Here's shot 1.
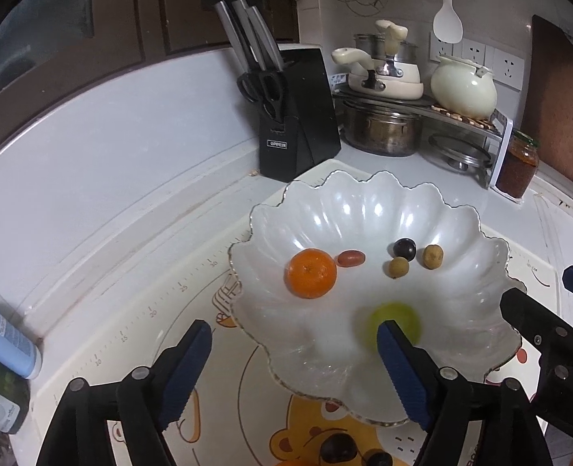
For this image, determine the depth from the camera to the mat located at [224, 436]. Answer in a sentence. The image puts the mat located at [224, 436] at a depth of 6.0in.
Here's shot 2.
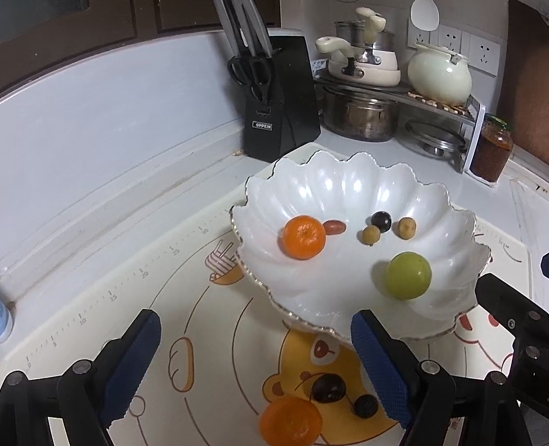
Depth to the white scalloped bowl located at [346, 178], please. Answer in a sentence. The estimated depth of the white scalloped bowl located at [346, 178] from the camera is 14.5in.
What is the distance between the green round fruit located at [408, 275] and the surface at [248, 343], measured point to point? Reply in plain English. Straight-line distance, the green round fruit located at [408, 275] to the surface at [248, 343]: 6.5in.
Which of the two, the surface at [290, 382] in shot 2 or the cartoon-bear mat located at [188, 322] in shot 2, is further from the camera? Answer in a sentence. In terms of distance to the camera, between the surface at [290, 382] in shot 2 and the cartoon-bear mat located at [188, 322] in shot 2 the larger belongs to the cartoon-bear mat located at [188, 322] in shot 2.
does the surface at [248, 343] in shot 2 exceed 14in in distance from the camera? no
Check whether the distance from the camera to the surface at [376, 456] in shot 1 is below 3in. no
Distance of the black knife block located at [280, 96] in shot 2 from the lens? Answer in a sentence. The black knife block located at [280, 96] in shot 2 appears at a camera distance of 16.3in.
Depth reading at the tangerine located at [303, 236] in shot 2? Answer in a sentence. The range from the camera to the tangerine located at [303, 236] in shot 2 is 11.0in.
